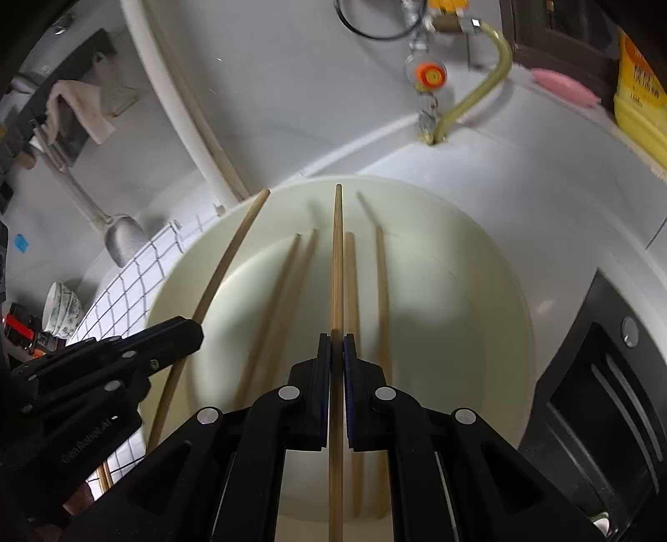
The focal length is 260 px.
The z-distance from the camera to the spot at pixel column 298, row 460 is 6.0 in.
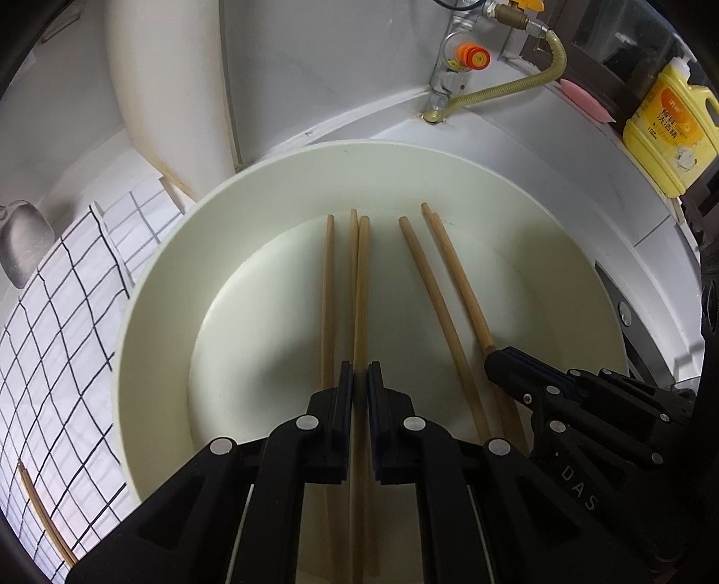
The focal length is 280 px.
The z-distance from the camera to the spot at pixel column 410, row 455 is 2.7 in.
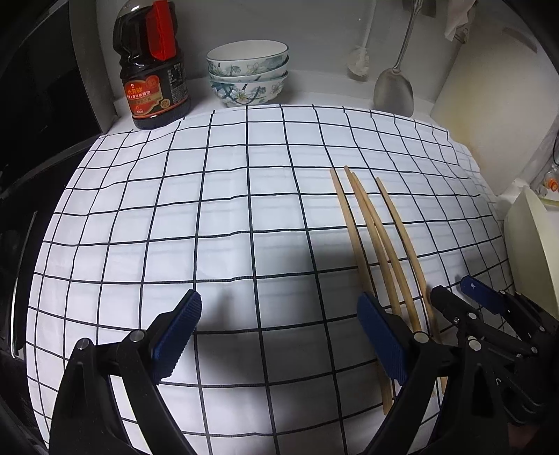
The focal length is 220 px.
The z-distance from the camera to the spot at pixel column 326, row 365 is 4.9 in.
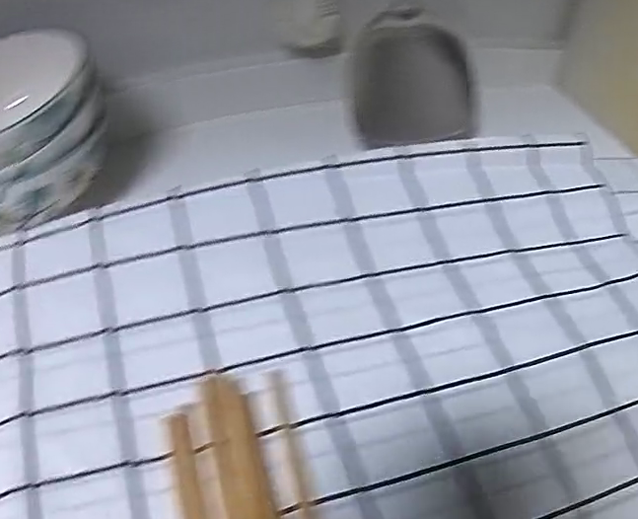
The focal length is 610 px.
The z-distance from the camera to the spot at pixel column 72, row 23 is 14.5 in.
